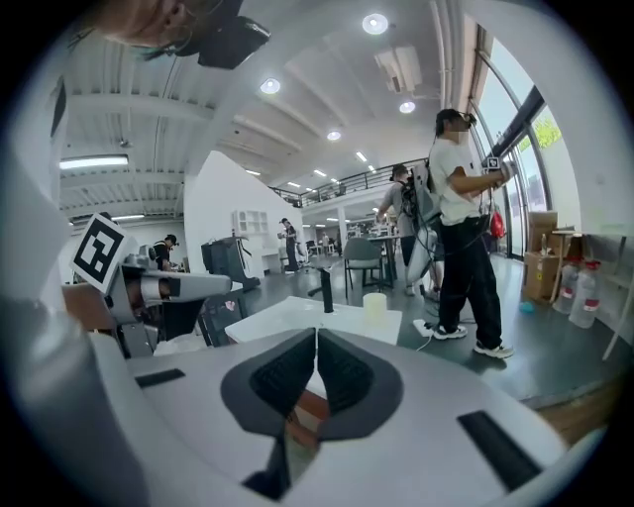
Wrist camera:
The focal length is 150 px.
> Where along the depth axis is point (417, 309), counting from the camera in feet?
4.4ft.
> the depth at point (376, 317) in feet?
1.6ft.
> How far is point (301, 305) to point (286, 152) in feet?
28.1ft.
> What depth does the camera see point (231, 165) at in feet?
11.3ft.
